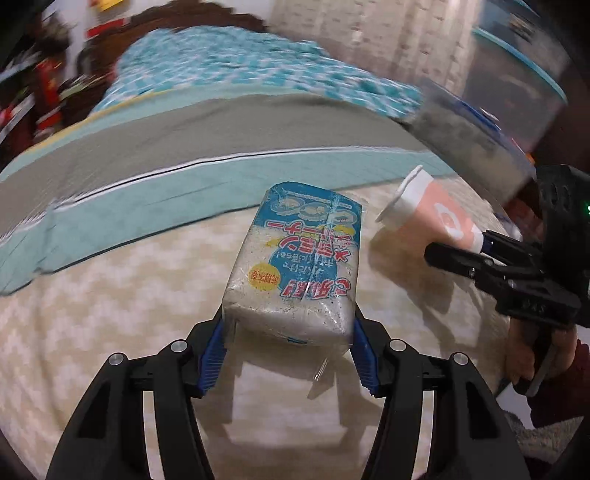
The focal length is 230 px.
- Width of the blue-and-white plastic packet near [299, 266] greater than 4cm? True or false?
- True.
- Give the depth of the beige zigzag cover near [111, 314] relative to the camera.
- 11.2cm or so.
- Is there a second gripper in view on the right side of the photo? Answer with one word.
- Yes
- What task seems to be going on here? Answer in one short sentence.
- Grippers seem to be picking up or moving a plastic packet and a paper cup on a bed.
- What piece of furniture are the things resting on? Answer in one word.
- Bed
